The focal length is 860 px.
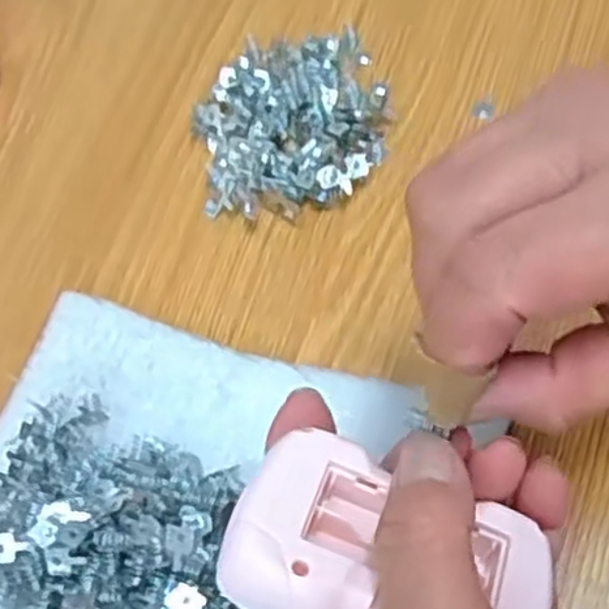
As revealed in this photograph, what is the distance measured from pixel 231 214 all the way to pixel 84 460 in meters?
0.127

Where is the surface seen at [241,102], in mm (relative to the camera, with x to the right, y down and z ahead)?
(-26, -87, 407)

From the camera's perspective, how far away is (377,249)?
0.366 meters

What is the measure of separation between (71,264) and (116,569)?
14.8 centimetres

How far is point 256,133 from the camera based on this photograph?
1.306 feet

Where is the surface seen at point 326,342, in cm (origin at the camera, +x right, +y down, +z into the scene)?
(0.9, 1.6, 34.1)

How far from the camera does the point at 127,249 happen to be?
0.385 meters

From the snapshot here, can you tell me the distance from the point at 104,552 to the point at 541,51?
11.48 inches

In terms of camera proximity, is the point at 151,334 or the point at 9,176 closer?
the point at 151,334

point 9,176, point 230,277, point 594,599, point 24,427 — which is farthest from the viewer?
point 9,176

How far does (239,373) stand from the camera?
1.087 ft

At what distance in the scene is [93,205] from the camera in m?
0.402

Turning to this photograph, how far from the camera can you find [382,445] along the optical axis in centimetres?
30.3

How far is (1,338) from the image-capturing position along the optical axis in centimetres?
37.3

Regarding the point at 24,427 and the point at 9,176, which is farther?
the point at 9,176

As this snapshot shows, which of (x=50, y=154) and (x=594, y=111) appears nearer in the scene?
(x=594, y=111)

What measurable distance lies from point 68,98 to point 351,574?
1.057 feet

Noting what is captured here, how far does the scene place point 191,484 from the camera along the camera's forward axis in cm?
30.1

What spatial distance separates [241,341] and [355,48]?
0.514 feet

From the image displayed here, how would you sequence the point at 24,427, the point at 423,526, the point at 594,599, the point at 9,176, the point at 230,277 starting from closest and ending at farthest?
1. the point at 423,526
2. the point at 594,599
3. the point at 24,427
4. the point at 230,277
5. the point at 9,176

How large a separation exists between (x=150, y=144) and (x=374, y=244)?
0.119m

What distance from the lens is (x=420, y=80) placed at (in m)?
0.407

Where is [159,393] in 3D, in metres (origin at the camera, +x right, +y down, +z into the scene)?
(-0.054, 0.035, 0.333)
